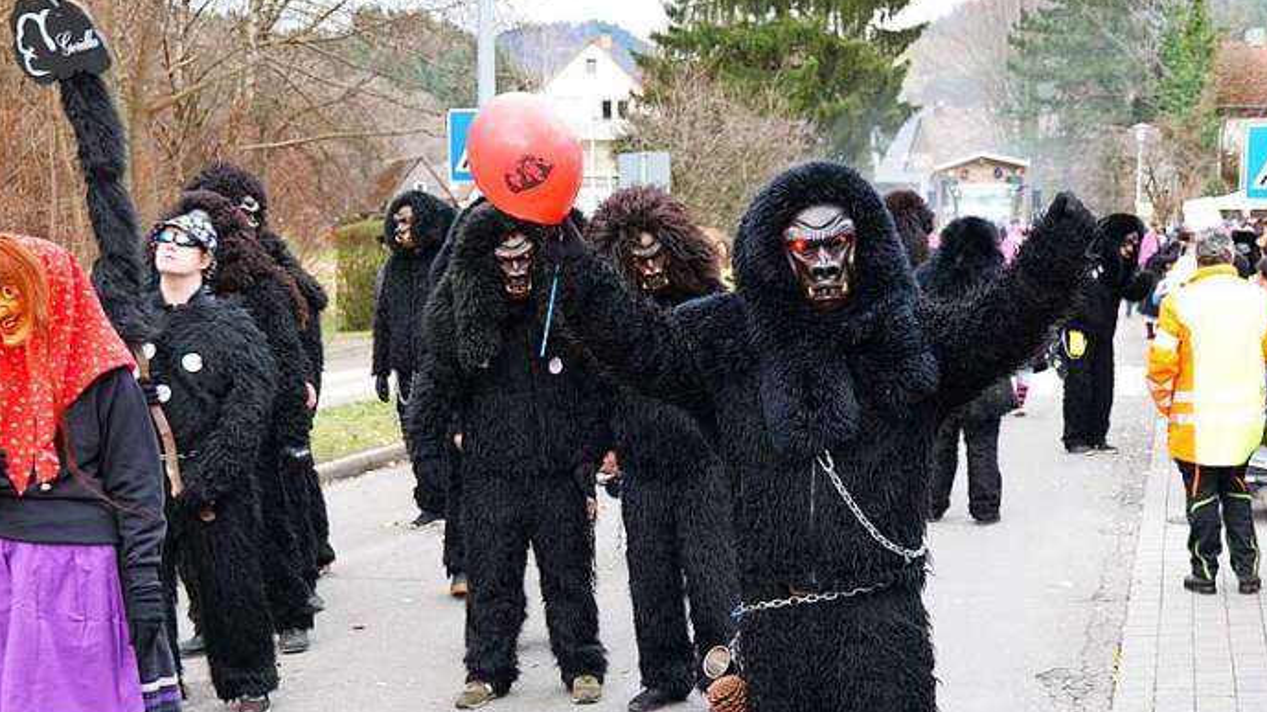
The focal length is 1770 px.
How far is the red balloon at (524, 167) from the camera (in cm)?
418.4
